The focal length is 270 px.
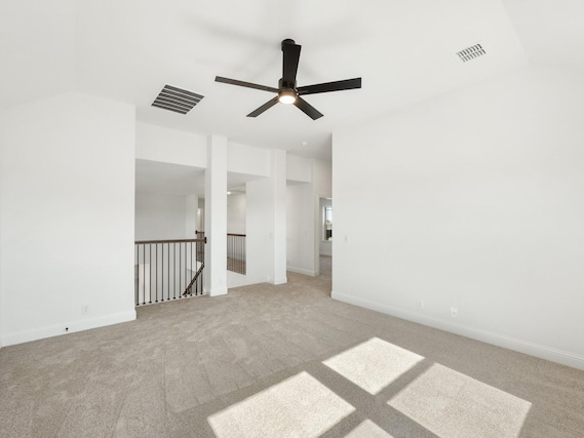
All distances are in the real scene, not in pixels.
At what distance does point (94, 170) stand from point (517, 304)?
18.2 ft

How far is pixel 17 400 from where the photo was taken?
204cm

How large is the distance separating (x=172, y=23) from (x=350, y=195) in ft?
11.7

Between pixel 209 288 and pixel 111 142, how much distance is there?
303 centimetres

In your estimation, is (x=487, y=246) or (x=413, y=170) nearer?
(x=487, y=246)

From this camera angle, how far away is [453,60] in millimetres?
2957

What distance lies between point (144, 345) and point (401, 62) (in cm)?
434

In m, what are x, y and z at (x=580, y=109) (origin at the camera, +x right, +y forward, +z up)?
(2.87, 2.82, 1.10)

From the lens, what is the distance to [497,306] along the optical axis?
3.28 meters

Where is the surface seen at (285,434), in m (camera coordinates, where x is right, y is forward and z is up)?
(-0.05, 1.82, -1.47)

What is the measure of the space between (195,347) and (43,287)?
2.09 meters

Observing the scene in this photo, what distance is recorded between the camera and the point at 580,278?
280 cm

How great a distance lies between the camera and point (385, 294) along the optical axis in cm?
434

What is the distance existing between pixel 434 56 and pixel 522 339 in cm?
324

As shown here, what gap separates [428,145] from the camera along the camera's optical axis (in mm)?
3882

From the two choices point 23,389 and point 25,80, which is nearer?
point 23,389

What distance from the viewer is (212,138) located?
5127 mm

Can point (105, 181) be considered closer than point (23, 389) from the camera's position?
No

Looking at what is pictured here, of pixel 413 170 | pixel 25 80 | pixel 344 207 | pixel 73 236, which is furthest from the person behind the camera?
pixel 344 207

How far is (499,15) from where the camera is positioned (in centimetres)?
233

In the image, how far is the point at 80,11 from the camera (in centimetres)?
210

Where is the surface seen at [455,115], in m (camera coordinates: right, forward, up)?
(2.13, 3.62, 1.36)

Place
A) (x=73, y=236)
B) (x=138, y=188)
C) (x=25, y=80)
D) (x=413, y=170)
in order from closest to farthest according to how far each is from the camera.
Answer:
(x=25, y=80) < (x=73, y=236) < (x=413, y=170) < (x=138, y=188)
